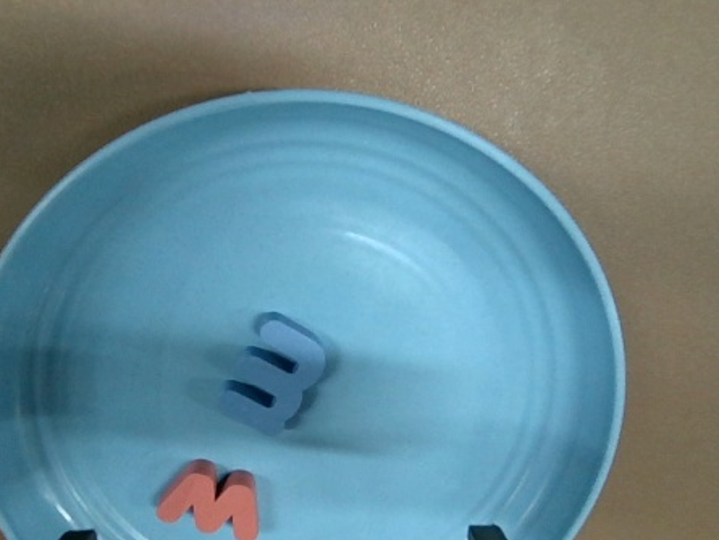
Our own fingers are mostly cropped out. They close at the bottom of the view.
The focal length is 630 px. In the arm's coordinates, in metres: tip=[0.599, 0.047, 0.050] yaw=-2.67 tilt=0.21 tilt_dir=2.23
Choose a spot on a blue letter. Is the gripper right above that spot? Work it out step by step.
Blue letter: at (277, 375)
Going straight down, the gripper lands at: (287, 437)
Offset right in the picture ≈ -0.002 m
Offset up in the picture ≈ 0.027 m
Picture right, in the arm's axes = (cos(yaw), sin(yaw)) = (cos(-2.67), sin(-2.67)) = (-0.891, -0.454)
Picture up, in the arm's axes = (-sin(yaw), cos(yaw)) = (0.454, -0.891)
Move = offset right × picture right + offset up × picture up = -0.002 × (-0.891, -0.454) + 0.027 × (0.454, -0.891) = (0.014, -0.023) m
Target = tip + move = (0.599, 0.047) + (0.014, -0.023) = (0.613, 0.024) m
Distance to move = √(0.014² + (-0.023)²) = 0.027 m
Lined up (within 0.02 m)? 0.027 ≥ 0.02, so no
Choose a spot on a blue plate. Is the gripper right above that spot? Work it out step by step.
Blue plate: at (550, 324)
Going straight down, the gripper lands at: (287, 437)
Offset right in the picture ≈ 0.085 m
Offset up in the picture ≈ 0.040 m
Picture right, in the arm's axes = (cos(yaw), sin(yaw)) = (cos(-2.67), sin(-2.67)) = (-0.891, -0.454)
Picture up, in the arm's axes = (-sin(yaw), cos(yaw)) = (0.454, -0.891)
Move = offset right × picture right + offset up × picture up = 0.085 × (-0.891, -0.454) + 0.040 × (0.454, -0.891) = (-0.058, -0.074) m
Target = tip + move = (0.599, 0.047) + (-0.058, -0.074) = (0.541, -0.027) m
Distance to move = √((-0.058)² + (-0.074)²) = 0.094 m
Lined up (within 0.02 m)? 0.094 ≥ 0.02, so no
